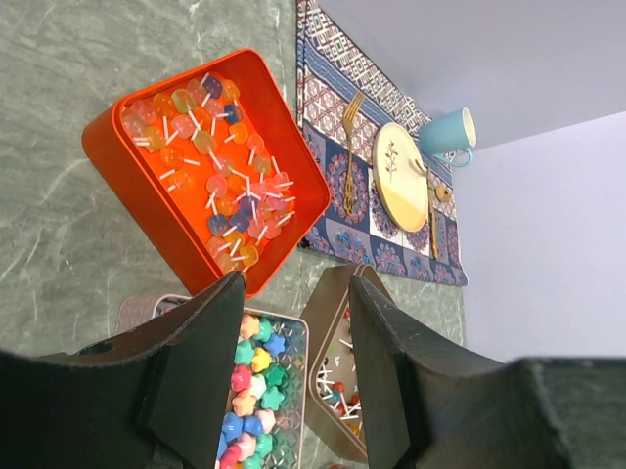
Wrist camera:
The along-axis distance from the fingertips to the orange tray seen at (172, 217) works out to 110 millimeters.
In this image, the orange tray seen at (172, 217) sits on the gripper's left.
